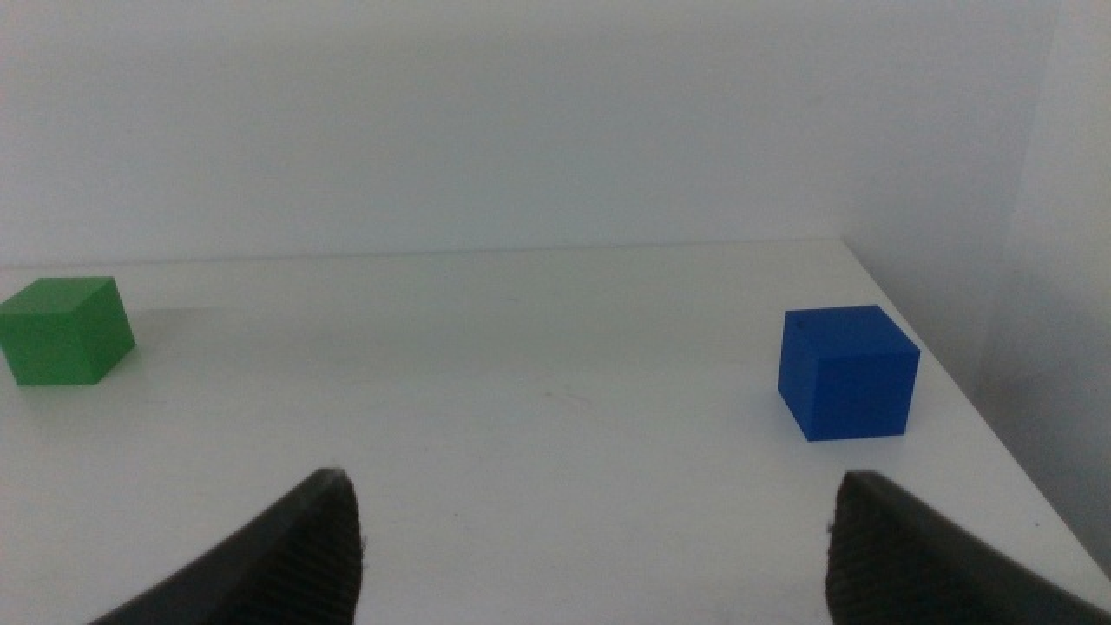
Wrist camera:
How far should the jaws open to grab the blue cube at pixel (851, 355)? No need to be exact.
71 millimeters

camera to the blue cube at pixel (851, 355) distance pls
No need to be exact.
376 millimeters

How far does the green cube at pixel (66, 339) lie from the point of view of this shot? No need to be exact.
477 millimeters

